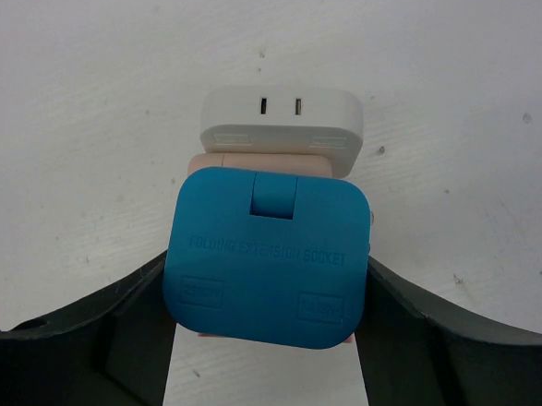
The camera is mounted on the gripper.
- Tell me the distance from the camera to the spot at pixel x=481, y=286. In m, please.
= 0.189
- Estimate depth: the spot at pixel x=391, y=76. In m, please.
= 0.193
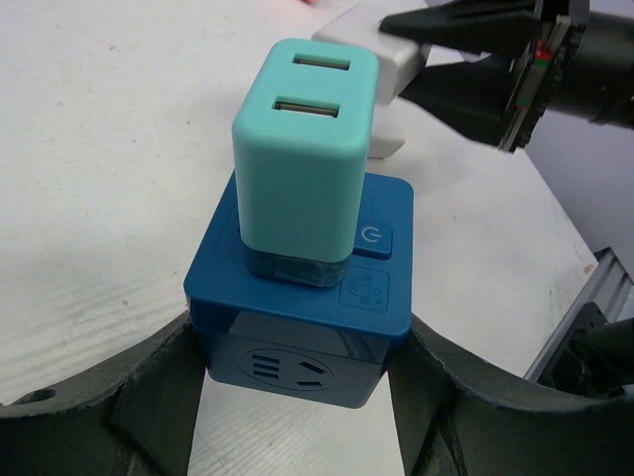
- Tell me the distance from the camera to the spot at pixel x=236, y=272. In m, please.
= 0.104
- Estimate depth: the spot at pixel x=84, y=283. In m, please.
= 0.202
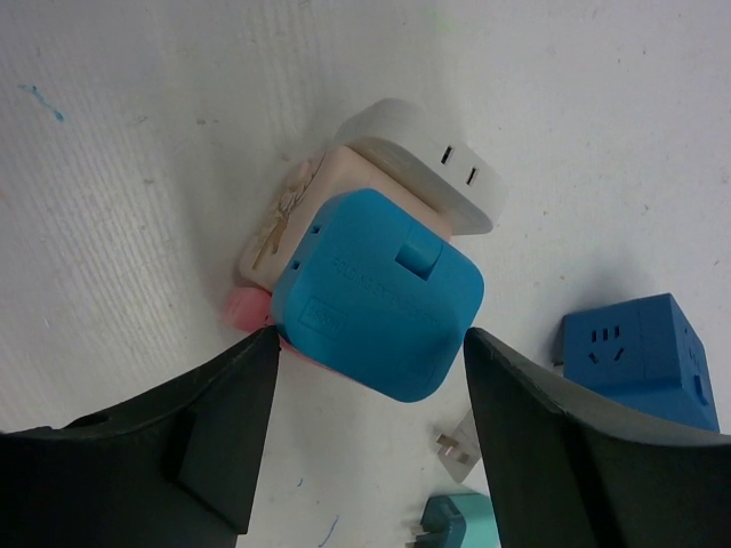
- Tell me the distance from the camera to the spot at pixel x=209, y=325. In m, please.
= 0.206
- Estimate depth: the spot at pixel x=571, y=252. In m, please.
= 0.266
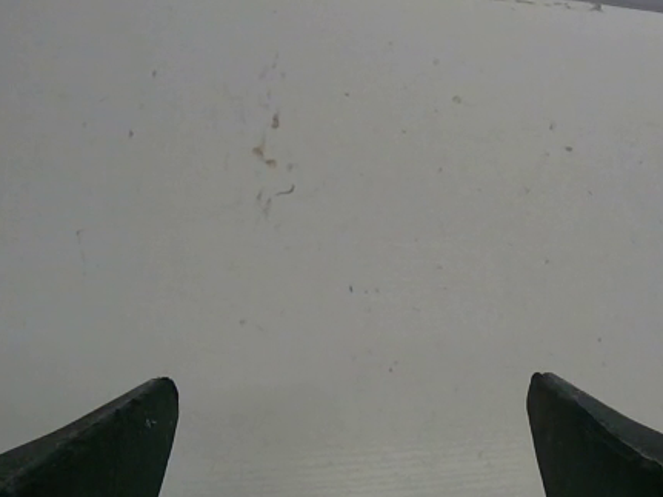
- Tell me the distance from the camera to the spot at pixel x=479, y=363. In m, please.
= 0.399
- Estimate depth: the spot at pixel x=642, y=328. In m, please.
= 0.432
